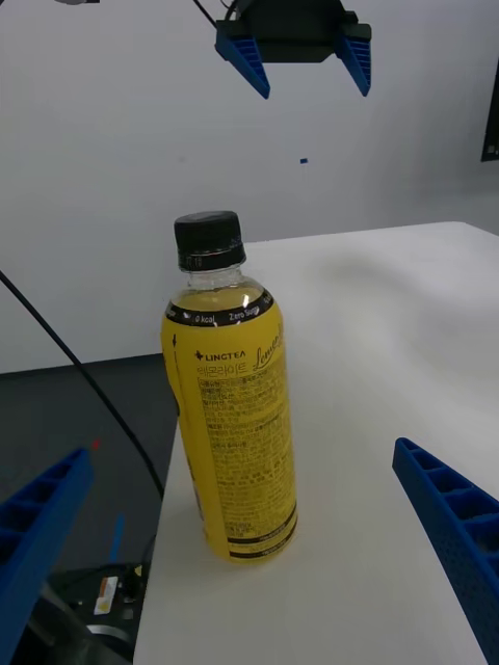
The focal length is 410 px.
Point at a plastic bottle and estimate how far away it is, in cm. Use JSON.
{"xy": [232, 400], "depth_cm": 19.4}
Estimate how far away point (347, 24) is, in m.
0.443
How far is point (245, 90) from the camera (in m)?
1.536
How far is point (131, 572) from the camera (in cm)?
79.5
